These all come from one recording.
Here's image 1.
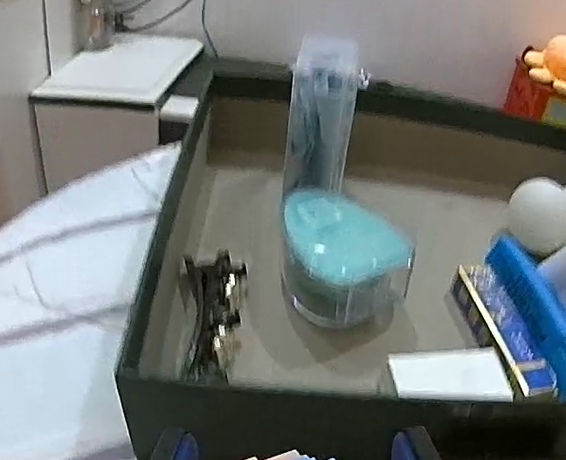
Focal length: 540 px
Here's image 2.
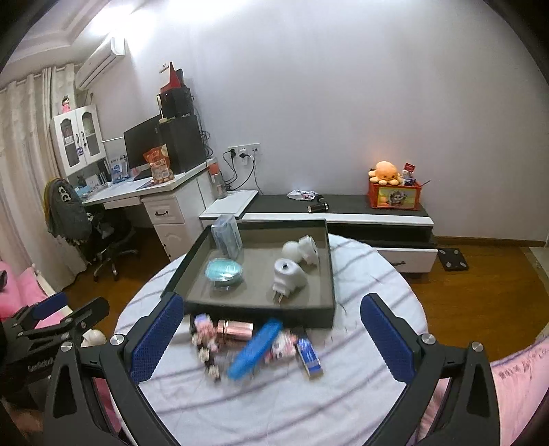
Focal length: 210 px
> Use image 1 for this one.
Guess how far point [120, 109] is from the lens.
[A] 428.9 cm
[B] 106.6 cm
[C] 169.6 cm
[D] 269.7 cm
B
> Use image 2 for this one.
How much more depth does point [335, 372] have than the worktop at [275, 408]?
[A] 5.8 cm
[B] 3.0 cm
B
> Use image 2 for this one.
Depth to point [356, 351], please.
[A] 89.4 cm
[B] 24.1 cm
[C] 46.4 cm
B
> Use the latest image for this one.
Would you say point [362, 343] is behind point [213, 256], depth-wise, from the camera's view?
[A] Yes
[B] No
B
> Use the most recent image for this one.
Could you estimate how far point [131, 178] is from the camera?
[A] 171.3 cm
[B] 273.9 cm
A
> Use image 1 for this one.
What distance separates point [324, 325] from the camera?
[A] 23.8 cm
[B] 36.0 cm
A
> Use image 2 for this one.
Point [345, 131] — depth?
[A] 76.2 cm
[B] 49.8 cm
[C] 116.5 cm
C
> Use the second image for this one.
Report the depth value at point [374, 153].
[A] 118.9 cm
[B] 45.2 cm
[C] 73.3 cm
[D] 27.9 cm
A
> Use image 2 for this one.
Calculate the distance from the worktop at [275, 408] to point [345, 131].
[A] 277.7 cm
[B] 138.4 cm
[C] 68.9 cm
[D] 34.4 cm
B
